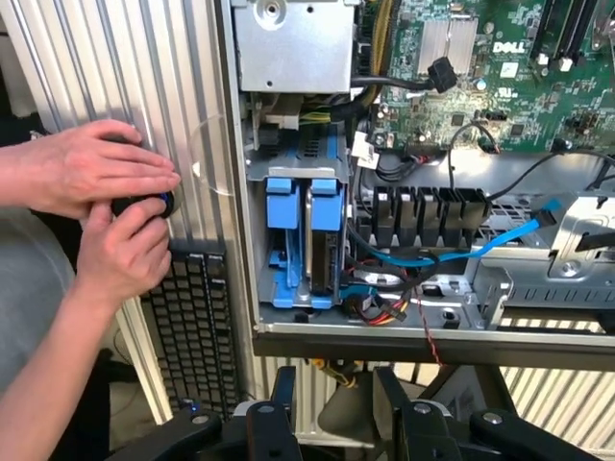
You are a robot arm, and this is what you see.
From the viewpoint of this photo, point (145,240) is 39.1 cm away.
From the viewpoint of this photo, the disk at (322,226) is 27.6 cm away.
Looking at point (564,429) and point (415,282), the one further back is point (564,429).
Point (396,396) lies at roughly 10.8 cm from the camera.
